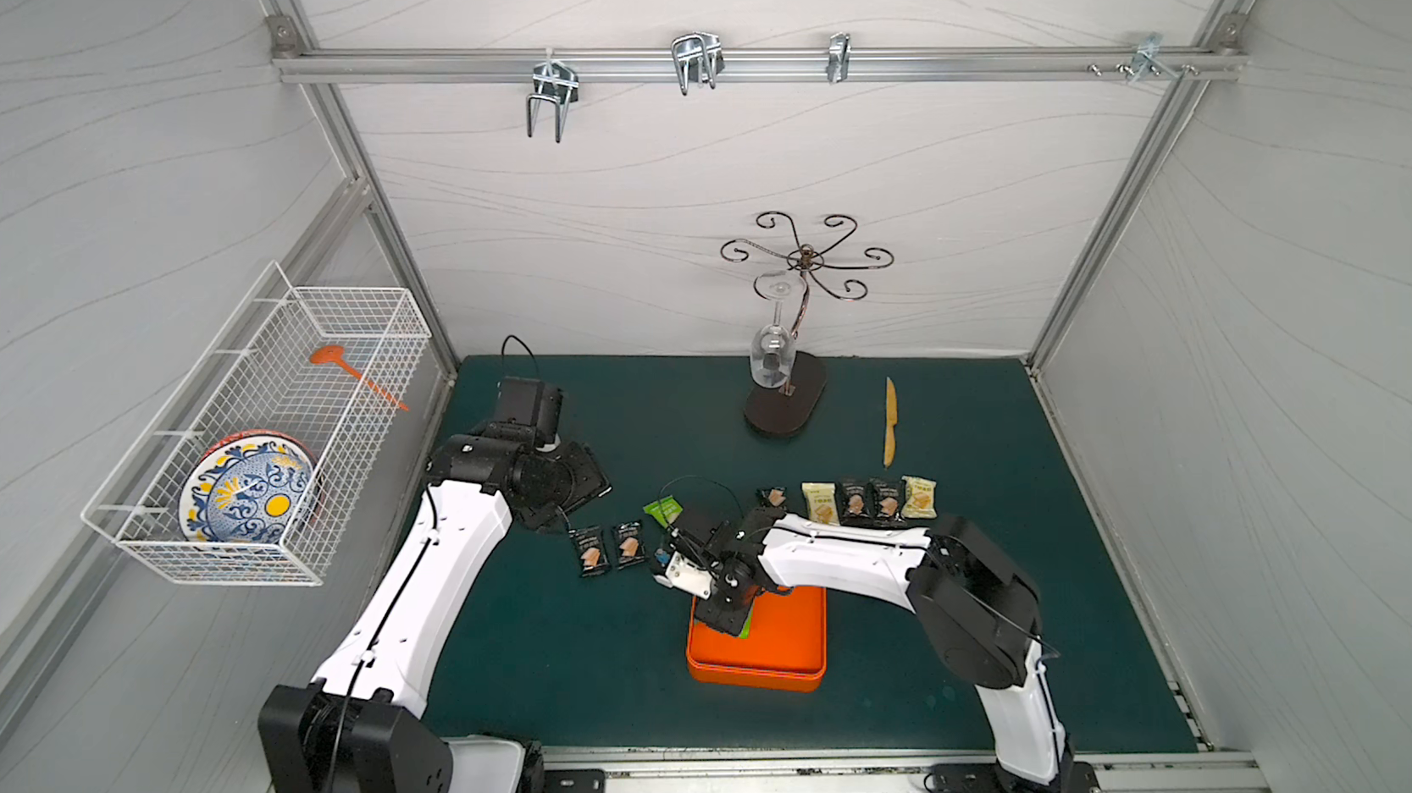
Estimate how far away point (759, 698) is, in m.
0.825
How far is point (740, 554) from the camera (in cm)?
65.3
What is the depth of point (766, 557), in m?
0.639
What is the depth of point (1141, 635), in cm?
89.5
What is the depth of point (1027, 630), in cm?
53.0
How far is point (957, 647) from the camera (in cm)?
50.8
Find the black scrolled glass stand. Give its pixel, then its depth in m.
(783, 411), 1.155 m
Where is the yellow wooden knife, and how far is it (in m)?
(891, 406), 1.165 m
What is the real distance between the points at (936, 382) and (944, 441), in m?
0.149
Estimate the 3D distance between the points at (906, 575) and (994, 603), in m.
0.082
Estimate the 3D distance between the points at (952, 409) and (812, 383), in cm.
26.7
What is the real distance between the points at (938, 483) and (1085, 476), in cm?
30.5
